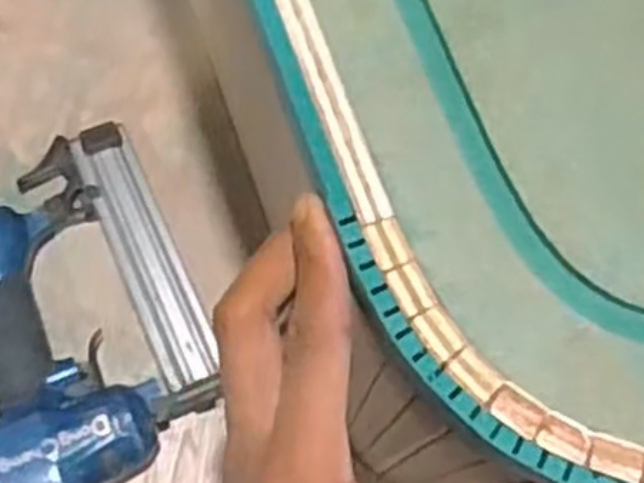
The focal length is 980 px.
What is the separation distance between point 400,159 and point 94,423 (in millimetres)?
354

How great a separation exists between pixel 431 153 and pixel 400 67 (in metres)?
0.03

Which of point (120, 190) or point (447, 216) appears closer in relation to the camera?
point (447, 216)

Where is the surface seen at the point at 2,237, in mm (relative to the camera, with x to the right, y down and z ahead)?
(-208, -3, 654)

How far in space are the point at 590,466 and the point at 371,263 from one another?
0.09m

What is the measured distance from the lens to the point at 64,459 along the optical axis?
1.946 ft

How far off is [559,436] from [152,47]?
511 millimetres

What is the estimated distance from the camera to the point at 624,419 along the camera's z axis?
0.968ft

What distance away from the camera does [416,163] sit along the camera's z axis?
315 millimetres

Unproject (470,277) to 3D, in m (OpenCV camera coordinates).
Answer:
(0.046, 0.011, 0.306)

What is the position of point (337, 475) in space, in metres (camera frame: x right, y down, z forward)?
(0.005, 0.069, 0.300)

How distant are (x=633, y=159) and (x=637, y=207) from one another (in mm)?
17

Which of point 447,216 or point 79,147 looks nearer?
point 447,216

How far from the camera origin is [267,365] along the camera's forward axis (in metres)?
0.32

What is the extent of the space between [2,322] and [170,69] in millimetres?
213

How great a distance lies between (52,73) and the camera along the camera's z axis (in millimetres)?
715

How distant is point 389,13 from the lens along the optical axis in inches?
13.01

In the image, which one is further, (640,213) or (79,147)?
(79,147)

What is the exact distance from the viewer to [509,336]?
302 mm

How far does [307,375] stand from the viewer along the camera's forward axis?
305 millimetres

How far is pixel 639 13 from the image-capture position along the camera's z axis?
33.2 cm
